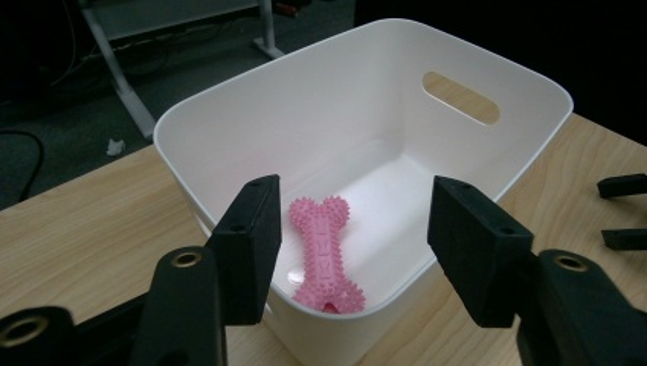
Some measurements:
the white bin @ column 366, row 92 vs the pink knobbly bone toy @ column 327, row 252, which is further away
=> white bin
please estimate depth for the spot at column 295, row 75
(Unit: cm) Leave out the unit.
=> 27.6
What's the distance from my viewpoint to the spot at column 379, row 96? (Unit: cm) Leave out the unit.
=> 36.2
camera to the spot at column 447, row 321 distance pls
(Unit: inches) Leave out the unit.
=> 11.0
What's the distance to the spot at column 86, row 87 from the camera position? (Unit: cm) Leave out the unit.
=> 158.1
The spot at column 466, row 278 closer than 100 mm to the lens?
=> yes
